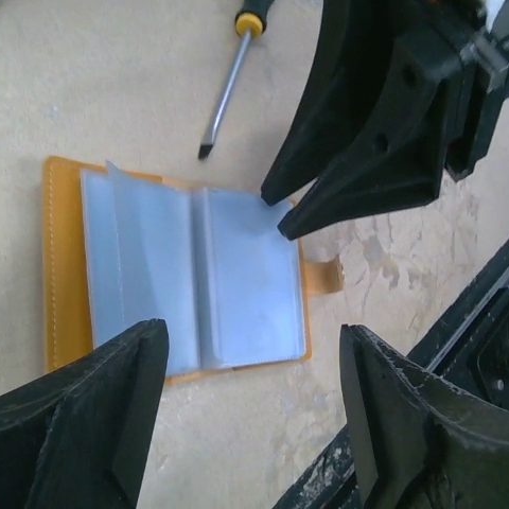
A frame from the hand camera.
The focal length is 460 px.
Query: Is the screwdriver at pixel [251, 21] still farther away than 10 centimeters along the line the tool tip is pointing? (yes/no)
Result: Yes.
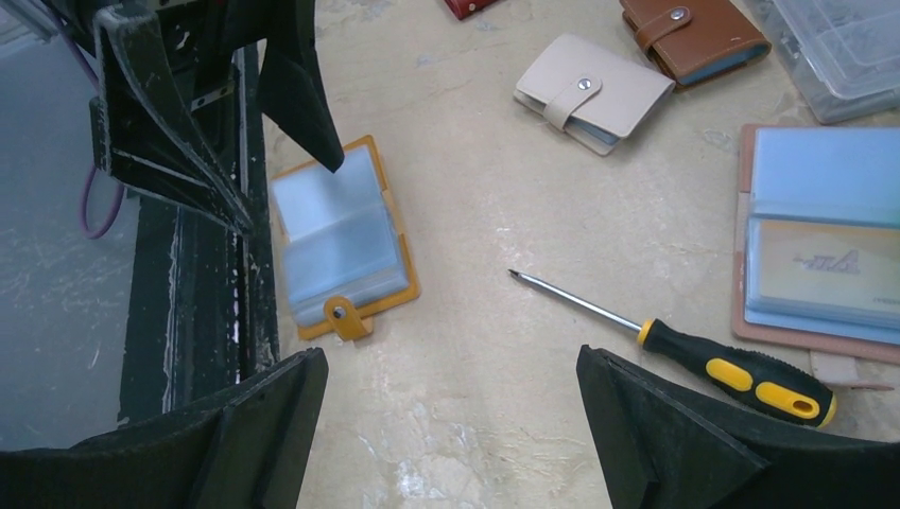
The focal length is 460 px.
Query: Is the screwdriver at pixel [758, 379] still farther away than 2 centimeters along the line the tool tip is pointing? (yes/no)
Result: Yes.
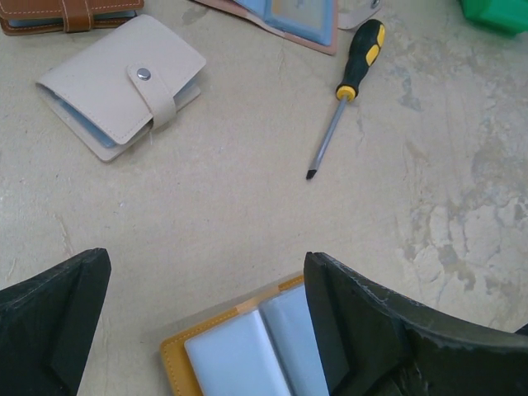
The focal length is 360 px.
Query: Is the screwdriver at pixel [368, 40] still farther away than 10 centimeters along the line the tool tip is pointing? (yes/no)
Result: Yes.
